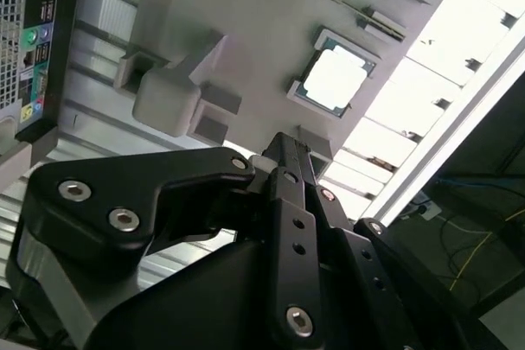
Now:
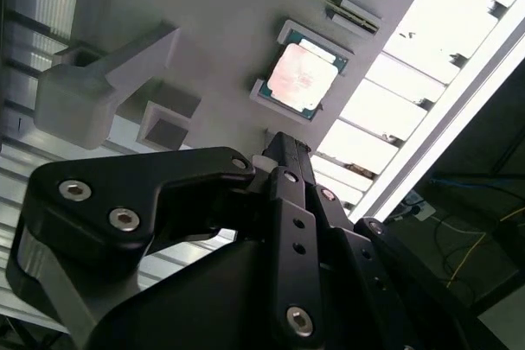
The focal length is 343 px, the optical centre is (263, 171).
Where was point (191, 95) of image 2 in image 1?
[233, 94]
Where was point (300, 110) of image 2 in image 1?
[332, 108]
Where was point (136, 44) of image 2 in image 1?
[199, 50]
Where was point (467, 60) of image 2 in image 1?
[480, 64]
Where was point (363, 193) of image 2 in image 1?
[384, 184]
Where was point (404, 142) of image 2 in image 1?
[422, 138]
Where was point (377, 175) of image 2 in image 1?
[397, 168]
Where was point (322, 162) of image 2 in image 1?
[347, 155]
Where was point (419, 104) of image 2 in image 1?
[436, 103]
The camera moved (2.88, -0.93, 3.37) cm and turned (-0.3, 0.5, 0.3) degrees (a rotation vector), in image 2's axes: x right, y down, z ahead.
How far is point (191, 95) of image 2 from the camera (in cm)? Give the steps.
In image 1: (233, 94)
Lens distortion: small
Without the rotation = (233, 94) rotated by (0.3, -0.5, -0.3) degrees = (230, 92)
Shift in x = 230 - 191 = 39 px
Pixels from centre = 230 - 263 = -33 px
Depth = (focal length * move right - pixels from centre * move ahead) / shift = (343 * 2.88 - (-33) * 3.37) / 39 = (987.84 - (-111.21)) / 39 = 1099.05 / 39 = 28.2 cm
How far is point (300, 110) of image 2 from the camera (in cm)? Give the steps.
In image 1: (332, 108)
Lens distortion: small
Without the rotation = (332, 108) rotated by (0.3, -0.5, -0.3) degrees = (329, 106)
Shift in x = 329 - 300 = 29 px
Pixels from centre = 329 - 263 = 66 px
Depth = (focal length * move right - pixels from centre * move ahead) / shift = (343 * 2.88 - 66 * 3.37) / 29 = (987.84 - 222.42) / 29 = 765.42 / 29 = 26.4 cm
